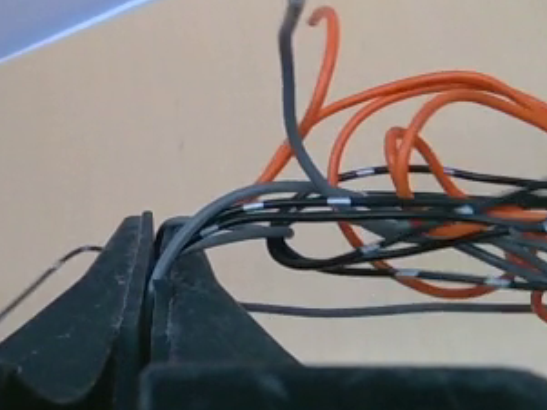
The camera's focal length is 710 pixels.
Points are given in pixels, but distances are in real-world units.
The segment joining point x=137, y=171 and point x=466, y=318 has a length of 26.2 cm.
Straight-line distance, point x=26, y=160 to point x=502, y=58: 38.2 cm.
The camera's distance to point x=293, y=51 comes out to 55.3 cm.
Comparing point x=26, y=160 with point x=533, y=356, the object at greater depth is point x=26, y=160.
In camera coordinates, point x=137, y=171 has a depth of 55.2 cm.
